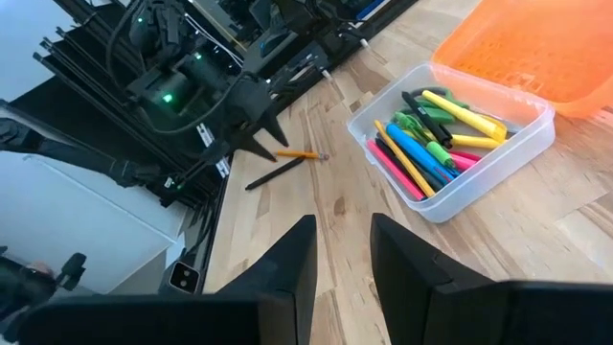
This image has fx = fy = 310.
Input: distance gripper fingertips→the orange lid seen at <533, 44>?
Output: Roughly 34.9 cm.
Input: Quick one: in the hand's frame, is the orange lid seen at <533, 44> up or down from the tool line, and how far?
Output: Go 6.9 cm up.
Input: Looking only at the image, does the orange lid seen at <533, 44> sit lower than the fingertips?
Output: No.
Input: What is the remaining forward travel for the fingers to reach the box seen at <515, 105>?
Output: 17.7 cm or so.
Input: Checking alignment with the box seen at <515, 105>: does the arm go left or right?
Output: I'd say right.
